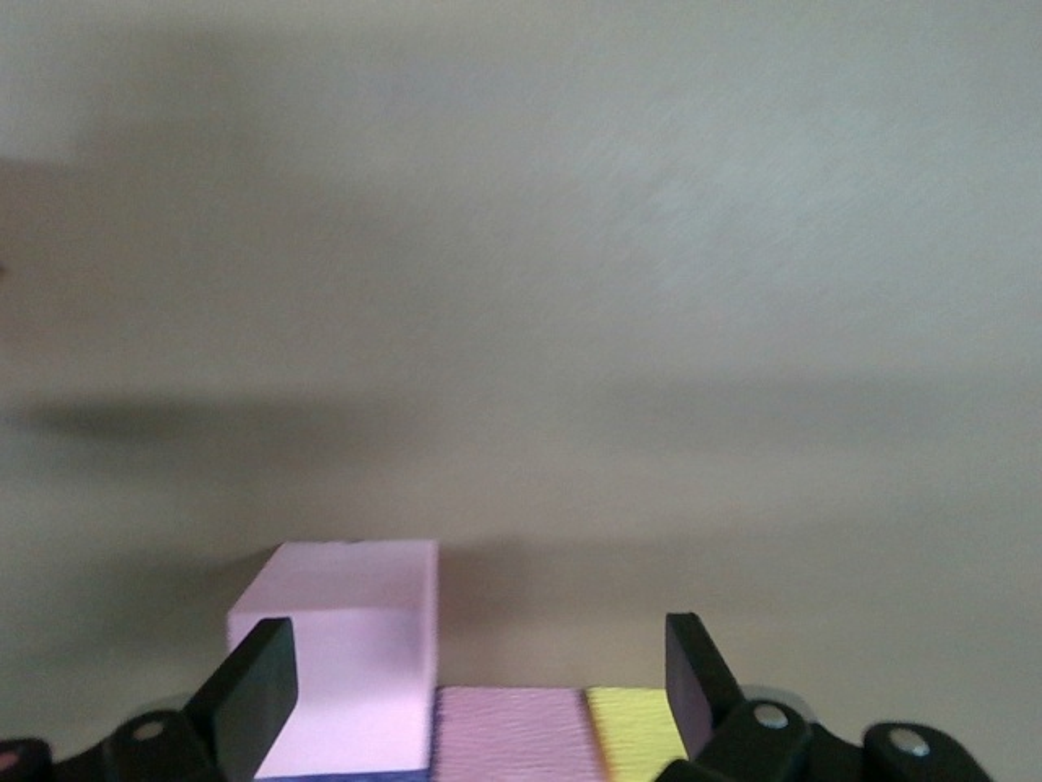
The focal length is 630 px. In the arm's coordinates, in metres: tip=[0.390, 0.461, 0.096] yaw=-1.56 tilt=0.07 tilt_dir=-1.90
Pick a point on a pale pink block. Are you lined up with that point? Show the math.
Pale pink block: pixel (505, 733)
Spot straight below the gripper: (480, 506)
Error right in the picture ≈ 0.007 m
Error up in the picture ≈ -0.081 m
Picture right, in the arm's axes = (cos(yaw), sin(yaw)) = (cos(-1.56), sin(-1.56)) = (0.011, -1.000)
Picture up, in the arm's axes = (-sin(yaw), cos(yaw)) = (1.000, 0.011)
Move = error right × picture right + error up × picture up = 0.007 × (0.011, -1.000) + (-0.081) × (1.000, 0.011) = (-0.081, -0.008) m
Target = tip + move = (0.390, 0.461) + (-0.081, -0.008) = (0.309, 0.453) m
Length of the move = √((-0.081)² + (-0.008)²) = 0.081 m
Lined up (within 0.02 m)? 0.081 ≥ 0.02, so no
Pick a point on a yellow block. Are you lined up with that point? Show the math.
Yellow block: pixel (639, 737)
Spot straight below the gripper: (480, 506)
Error right in the picture ≈ 0.061 m
Error up in the picture ≈ -0.090 m
Picture right, in the arm's axes = (cos(yaw), sin(yaw)) = (cos(-1.56), sin(-1.56)) = (0.011, -1.000)
Picture up, in the arm's axes = (-sin(yaw), cos(yaw)) = (1.000, 0.011)
Move = error right × picture right + error up × picture up = 0.061 × (0.011, -1.000) + (-0.090) × (1.000, 0.011) = (-0.089, -0.062) m
Target = tip + move = (0.390, 0.461) + (-0.089, -0.062) = (0.301, 0.399) m
Length of the move = √((-0.089)² + (-0.062)²) = 0.108 m
Lined up (within 0.02 m)? 0.108 ≥ 0.02, so no
